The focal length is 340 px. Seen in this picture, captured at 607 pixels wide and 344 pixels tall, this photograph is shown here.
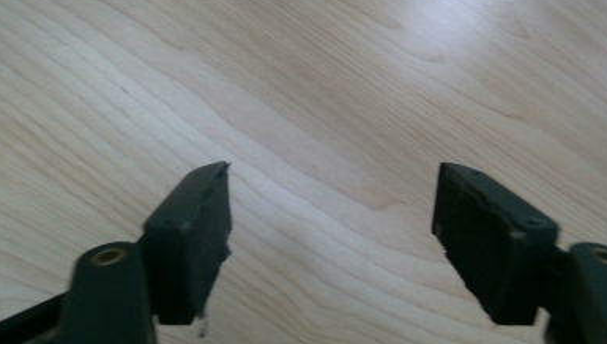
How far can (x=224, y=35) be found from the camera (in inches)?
6.93

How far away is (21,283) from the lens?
131 millimetres

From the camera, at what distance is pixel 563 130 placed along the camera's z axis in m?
0.226

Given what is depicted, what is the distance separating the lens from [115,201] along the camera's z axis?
146mm

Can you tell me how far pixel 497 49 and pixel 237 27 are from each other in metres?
0.172

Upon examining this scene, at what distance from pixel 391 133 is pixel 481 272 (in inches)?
4.69

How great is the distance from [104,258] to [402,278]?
0.142 meters

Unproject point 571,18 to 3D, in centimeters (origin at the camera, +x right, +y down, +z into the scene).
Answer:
(20.3, -11.7, 25.5)

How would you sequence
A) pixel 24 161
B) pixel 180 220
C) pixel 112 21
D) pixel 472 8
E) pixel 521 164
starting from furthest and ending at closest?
pixel 472 8 → pixel 521 164 → pixel 112 21 → pixel 24 161 → pixel 180 220

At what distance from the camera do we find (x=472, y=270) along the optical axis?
0.271 ft

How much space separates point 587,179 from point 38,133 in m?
0.308

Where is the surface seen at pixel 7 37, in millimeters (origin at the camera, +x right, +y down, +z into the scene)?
(-130, -59, 149)

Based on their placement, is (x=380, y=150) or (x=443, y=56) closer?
(x=380, y=150)

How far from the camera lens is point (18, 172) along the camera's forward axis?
0.456ft

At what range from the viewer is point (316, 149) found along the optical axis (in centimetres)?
17.5

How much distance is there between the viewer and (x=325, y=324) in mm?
157

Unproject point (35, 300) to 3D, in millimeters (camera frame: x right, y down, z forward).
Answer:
(-103, 49, 132)

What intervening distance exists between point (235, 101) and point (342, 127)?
5.7 centimetres

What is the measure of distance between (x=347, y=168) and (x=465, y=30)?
0.434 feet

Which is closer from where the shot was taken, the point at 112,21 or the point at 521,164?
the point at 112,21

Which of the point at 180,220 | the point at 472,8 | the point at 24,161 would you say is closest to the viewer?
the point at 180,220

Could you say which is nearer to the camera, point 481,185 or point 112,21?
point 481,185

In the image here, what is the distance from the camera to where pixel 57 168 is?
0.469 ft
